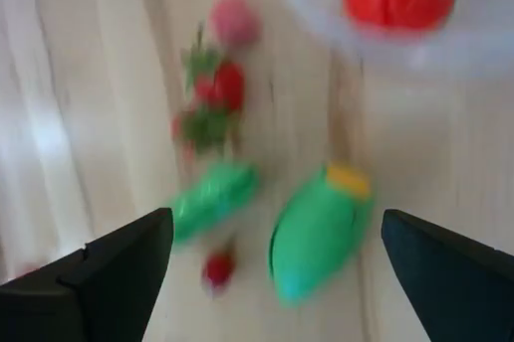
> Would the green pod @ (325, 216) make it through a 90 millimetres-wide passage?
yep
> What is the depth value of the green pod @ (325, 216)? (in mm) No need to be exact.
165 millimetres
> Figure out the length of the green pod @ (325, 216). (in mm) No need to be exact.
79 millimetres
